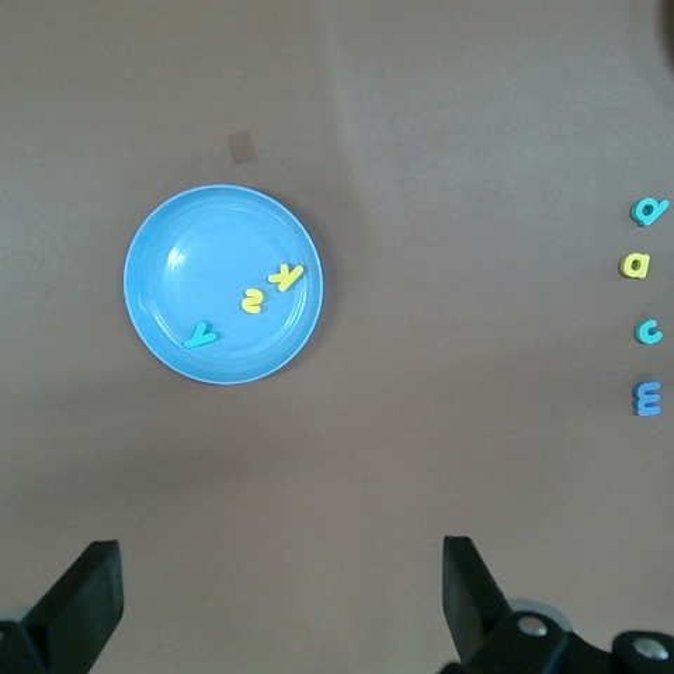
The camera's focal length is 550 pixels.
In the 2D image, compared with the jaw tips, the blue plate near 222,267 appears higher.
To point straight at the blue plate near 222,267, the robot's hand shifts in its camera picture up.
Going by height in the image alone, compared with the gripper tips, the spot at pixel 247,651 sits lower.
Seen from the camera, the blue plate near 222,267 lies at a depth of 0.556 metres.
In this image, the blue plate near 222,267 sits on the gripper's left.
